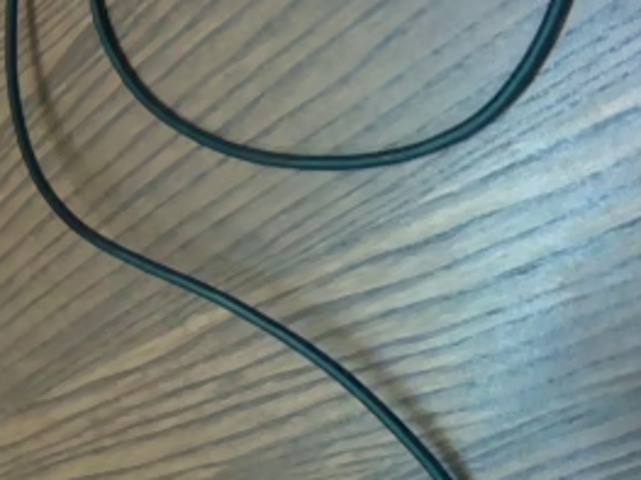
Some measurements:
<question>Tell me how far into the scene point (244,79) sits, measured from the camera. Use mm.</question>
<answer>roughly 275 millimetres</answer>
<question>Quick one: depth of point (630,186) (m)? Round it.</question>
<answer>roughly 0.23 metres</answer>
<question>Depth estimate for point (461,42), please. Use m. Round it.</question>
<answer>roughly 0.25 metres</answer>
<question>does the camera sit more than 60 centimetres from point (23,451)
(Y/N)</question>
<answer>N</answer>
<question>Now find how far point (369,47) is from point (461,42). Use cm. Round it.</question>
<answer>roughly 3 centimetres</answer>
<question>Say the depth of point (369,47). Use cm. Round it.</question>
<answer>roughly 26 centimetres</answer>
